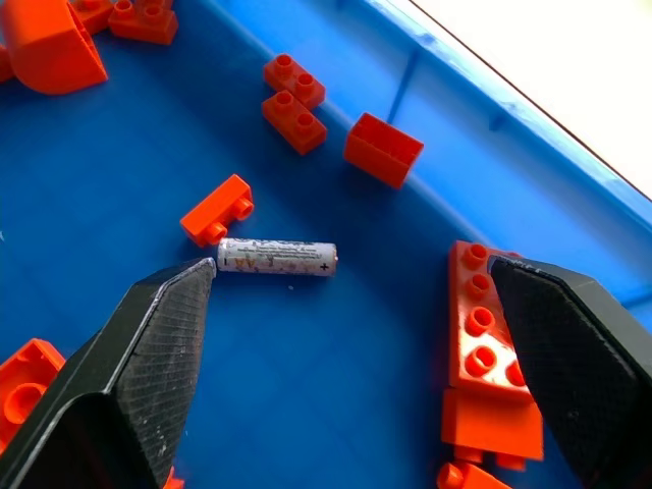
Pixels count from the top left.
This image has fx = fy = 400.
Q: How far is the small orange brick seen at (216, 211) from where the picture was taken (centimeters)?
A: 15.9 centimeters
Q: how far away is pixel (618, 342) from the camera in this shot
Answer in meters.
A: 0.060 meters
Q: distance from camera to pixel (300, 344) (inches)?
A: 6.0 inches
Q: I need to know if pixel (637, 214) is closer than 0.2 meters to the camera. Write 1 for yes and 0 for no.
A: 1
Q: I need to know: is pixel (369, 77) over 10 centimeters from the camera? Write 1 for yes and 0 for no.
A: 1
